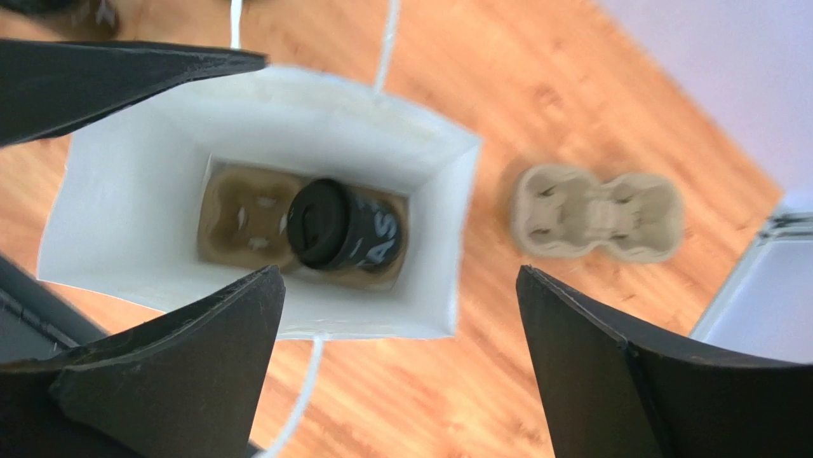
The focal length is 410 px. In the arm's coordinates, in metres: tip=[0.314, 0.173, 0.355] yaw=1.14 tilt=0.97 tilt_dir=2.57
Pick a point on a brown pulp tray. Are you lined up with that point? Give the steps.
Brown pulp tray: pixel (234, 224)
Spot straight below the gripper: (351, 264)
Error right in the image ≈ -0.119 m
Error up in the image ≈ 0.042 m
Image right, in the arm's axes = (cos(yaw), sin(yaw)) = (cos(1.14), sin(1.14)) = (0.418, 0.909)
Image up, in the arm's axes = (-sin(yaw), cos(yaw)) = (-0.909, 0.418)
Move = error right * image right + error up * image up = -0.119 * (0.418, 0.909) + 0.042 * (-0.909, 0.418) = (-0.088, -0.091) m
New position = tip + move = (0.314, 0.173) + (-0.088, -0.091) = (0.226, 0.082) m
Length of the move = sqrt((-0.088)^2 + (-0.091)^2) = 0.127 m
Lined up (within 0.02 m)? 0.127 >= 0.02, so no
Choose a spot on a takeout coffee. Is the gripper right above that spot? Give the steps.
Takeout coffee: pixel (339, 224)
Spot straight below the gripper: (351, 264)
Error right in the image ≈ -0.012 m
Error up in the image ≈ 0.034 m
Image right, in the arm's axes = (cos(yaw), sin(yaw)) = (cos(1.14), sin(1.14)) = (0.418, 0.909)
Image up, in the arm's axes = (-sin(yaw), cos(yaw)) = (-0.909, 0.418)
Move = error right * image right + error up * image up = -0.012 * (0.418, 0.909) + 0.034 * (-0.909, 0.418) = (-0.036, 0.003) m
New position = tip + move = (0.314, 0.173) + (-0.036, 0.003) = (0.278, 0.176) m
Length of the move = sqrt((-0.036)^2 + 0.003^2) = 0.036 m
Lined up (within 0.02 m)? 0.036 >= 0.02, so no
